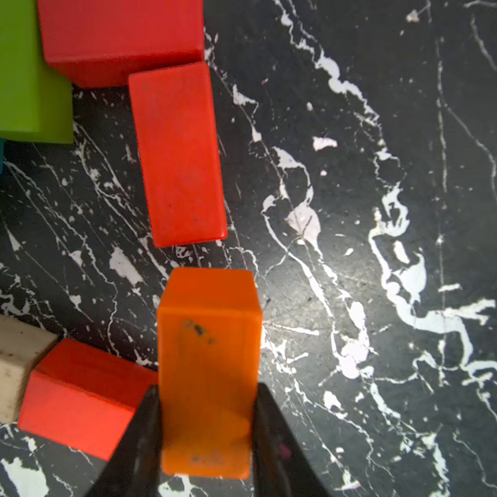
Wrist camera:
What width must the gripper clear to close on the orange brick @ (209, 309)? A rough figure will do. Don't use digits. twenty-eight millimetres
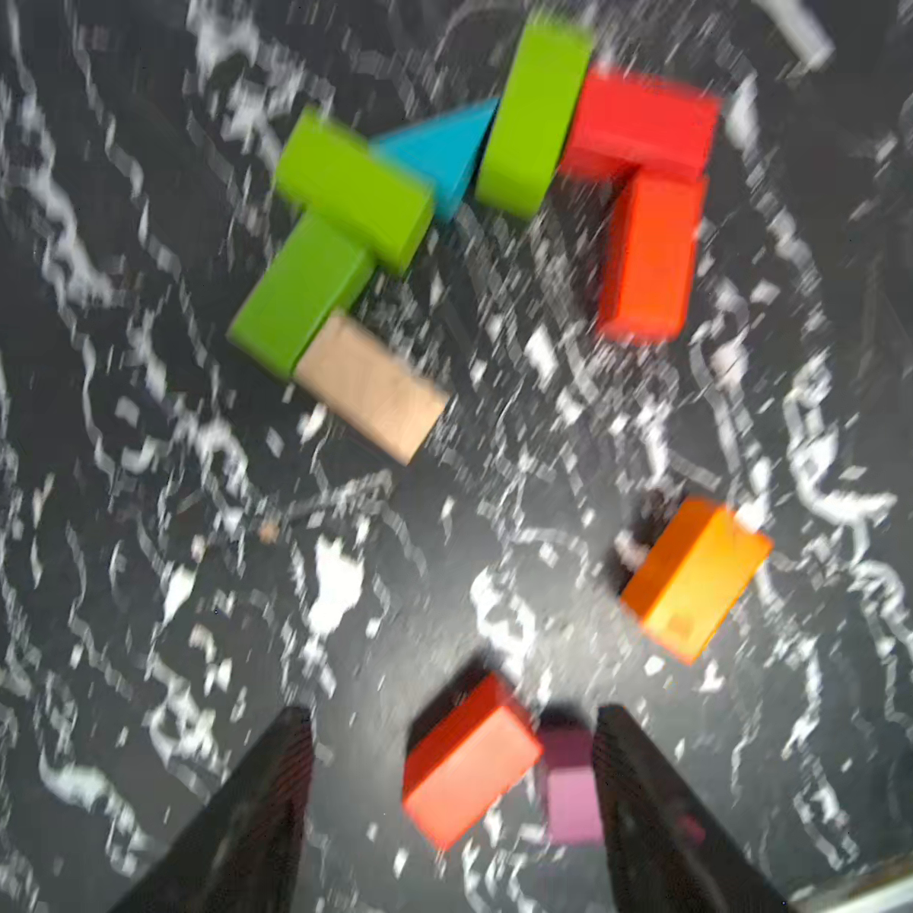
What width must the gripper clear to close on the green brick @ (316, 277)? A rough figure will do. Don't use digits. thirty millimetres
